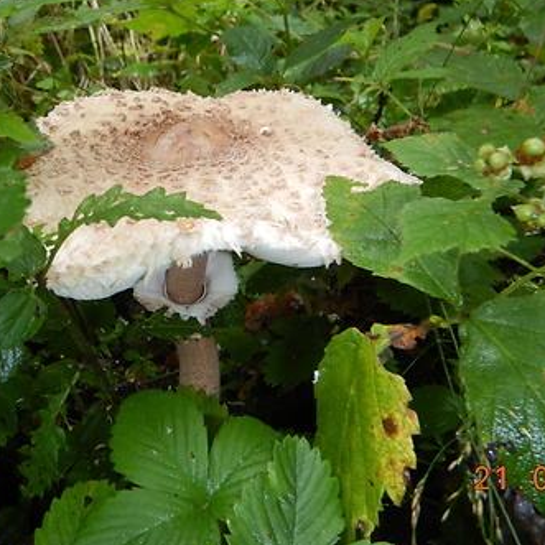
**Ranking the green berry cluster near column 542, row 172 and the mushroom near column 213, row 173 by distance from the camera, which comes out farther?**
The mushroom

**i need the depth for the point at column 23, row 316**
~24.7 cm

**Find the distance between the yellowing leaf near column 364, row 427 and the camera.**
~24.9 cm

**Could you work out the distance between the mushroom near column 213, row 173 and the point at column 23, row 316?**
~11.5 cm

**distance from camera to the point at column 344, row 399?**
~25.8 cm

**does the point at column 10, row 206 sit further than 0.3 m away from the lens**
No

